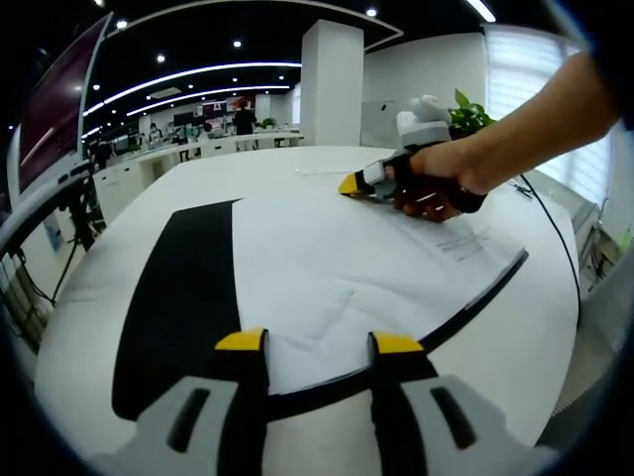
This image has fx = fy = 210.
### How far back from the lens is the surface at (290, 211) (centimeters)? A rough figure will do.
27 centimeters

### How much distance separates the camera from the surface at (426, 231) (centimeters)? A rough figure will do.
23 centimeters

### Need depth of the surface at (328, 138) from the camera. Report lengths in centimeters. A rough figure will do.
266 centimeters

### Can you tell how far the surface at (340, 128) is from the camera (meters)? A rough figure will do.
2.66 meters

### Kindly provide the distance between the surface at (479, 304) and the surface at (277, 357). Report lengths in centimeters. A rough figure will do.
17 centimeters

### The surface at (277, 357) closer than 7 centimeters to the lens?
nope

